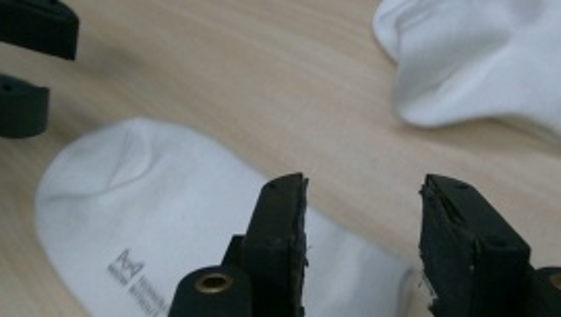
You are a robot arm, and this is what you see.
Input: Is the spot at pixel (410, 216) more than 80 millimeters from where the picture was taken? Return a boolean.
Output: true
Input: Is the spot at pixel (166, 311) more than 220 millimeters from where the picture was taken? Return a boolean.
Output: false
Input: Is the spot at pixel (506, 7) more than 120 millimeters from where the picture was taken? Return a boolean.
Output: true
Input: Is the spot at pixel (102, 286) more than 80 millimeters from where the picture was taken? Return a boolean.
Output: true
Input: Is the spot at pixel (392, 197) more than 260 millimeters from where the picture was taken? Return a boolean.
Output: false
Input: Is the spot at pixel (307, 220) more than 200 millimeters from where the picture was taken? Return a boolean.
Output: false
